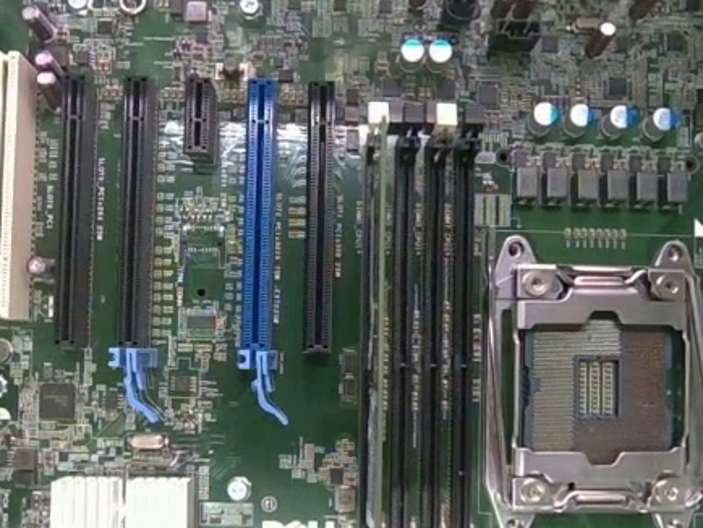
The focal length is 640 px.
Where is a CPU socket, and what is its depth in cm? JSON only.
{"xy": [600, 415], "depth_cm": 22.2}
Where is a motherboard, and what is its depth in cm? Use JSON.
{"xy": [438, 268], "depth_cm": 22.3}
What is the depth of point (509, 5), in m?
0.220
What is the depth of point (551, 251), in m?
0.226
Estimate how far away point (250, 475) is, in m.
0.219
